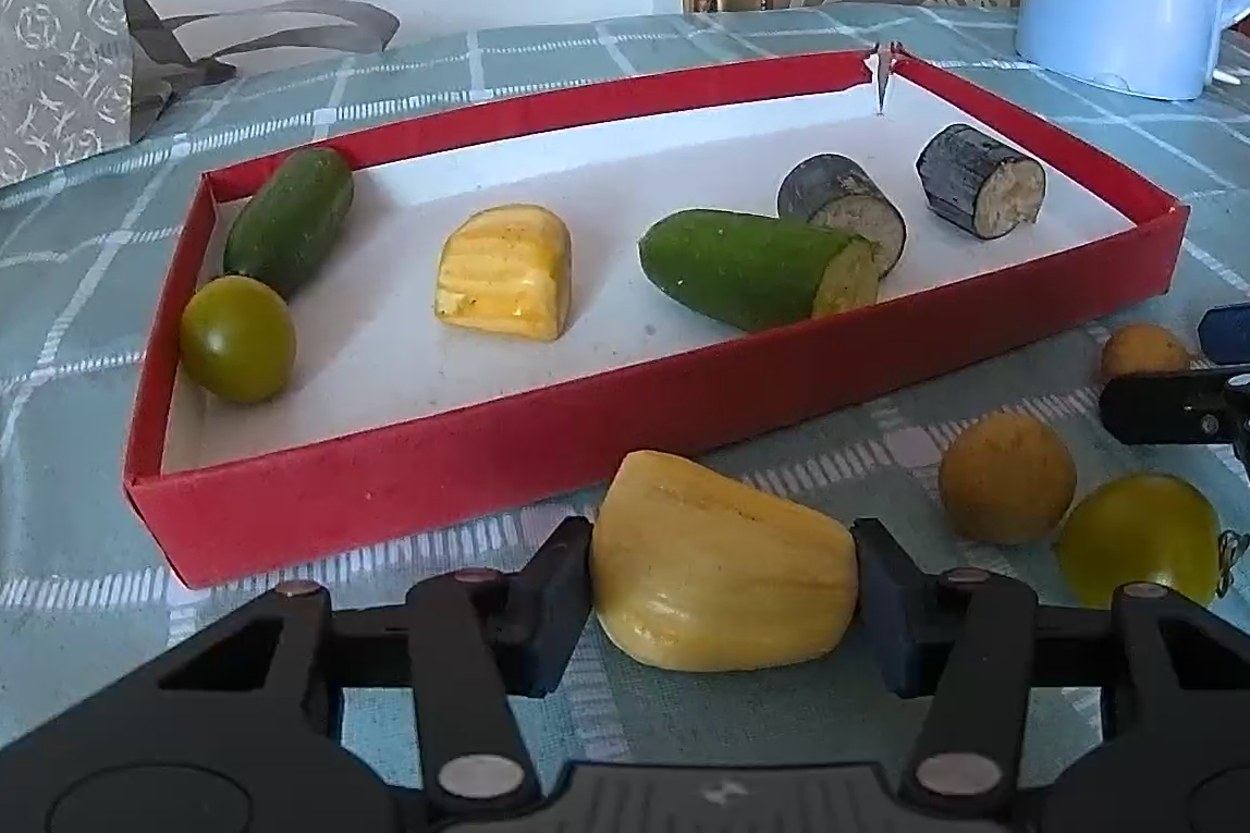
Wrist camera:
### With the gripper opened to 2.4 inches, will the yellow wedge-shaped fruit chunk at (725, 576) fit between the fingers?
[A] No
[B] Yes
[B]

